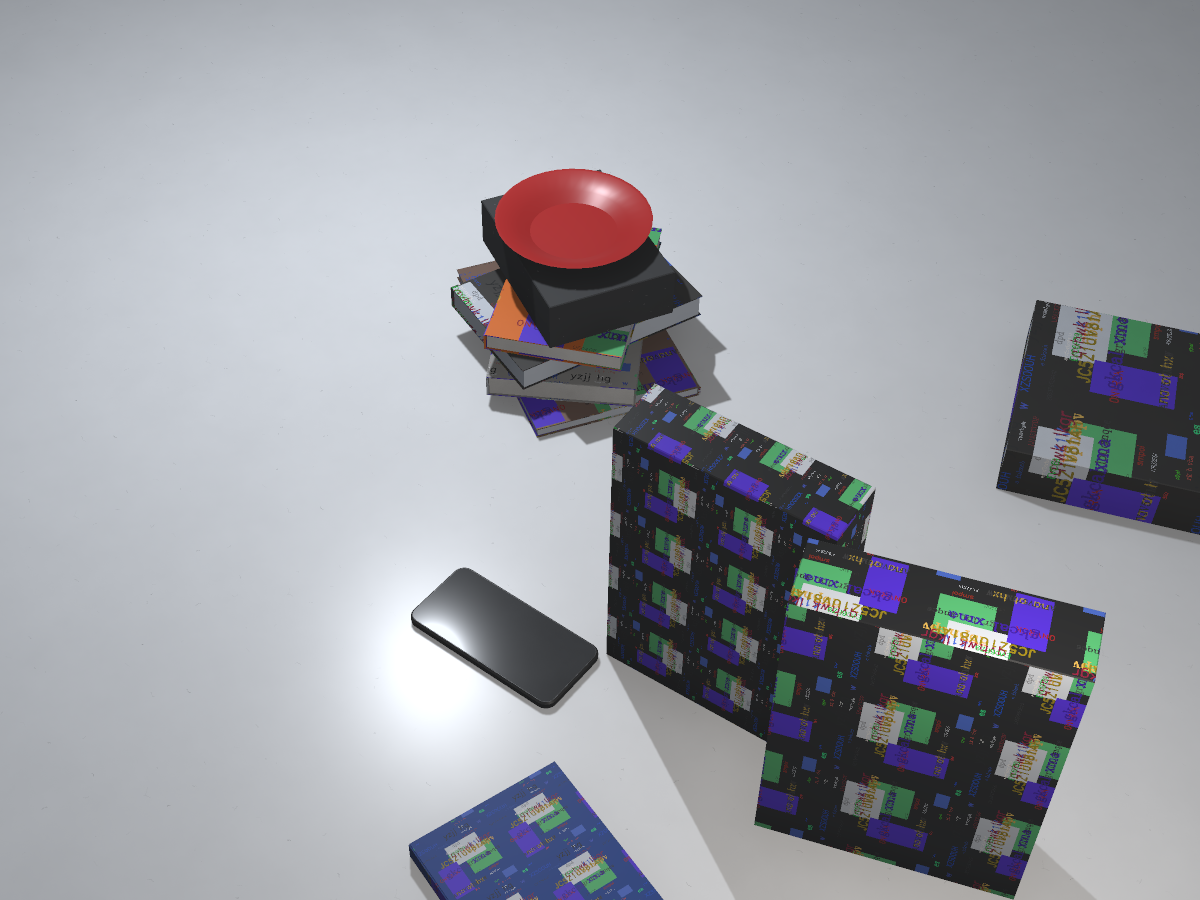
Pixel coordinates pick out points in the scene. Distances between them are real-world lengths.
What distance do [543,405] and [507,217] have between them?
0.174 m

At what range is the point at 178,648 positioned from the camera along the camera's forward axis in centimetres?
140.6

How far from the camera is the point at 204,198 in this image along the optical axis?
1809 mm

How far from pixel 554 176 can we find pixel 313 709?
553 mm

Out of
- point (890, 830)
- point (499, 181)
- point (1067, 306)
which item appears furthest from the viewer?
point (499, 181)

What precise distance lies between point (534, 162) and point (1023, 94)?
1.860 ft

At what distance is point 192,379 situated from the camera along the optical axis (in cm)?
162.2

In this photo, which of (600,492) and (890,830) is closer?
(890,830)

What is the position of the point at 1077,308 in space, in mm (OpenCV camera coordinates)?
(450, -133, 1633)

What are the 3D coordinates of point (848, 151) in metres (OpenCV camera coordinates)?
(0.270, -0.324, 1.882)

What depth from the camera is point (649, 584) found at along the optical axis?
131.1 centimetres

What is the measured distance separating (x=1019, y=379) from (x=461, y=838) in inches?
26.86

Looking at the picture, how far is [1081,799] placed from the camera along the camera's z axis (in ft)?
4.334

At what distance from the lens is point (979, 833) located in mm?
1217

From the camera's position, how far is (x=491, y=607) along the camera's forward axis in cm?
143.0

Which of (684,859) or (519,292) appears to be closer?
(684,859)

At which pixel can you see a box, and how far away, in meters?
[714,550], 1.238 meters

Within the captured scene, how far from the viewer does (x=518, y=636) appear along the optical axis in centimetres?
141.0
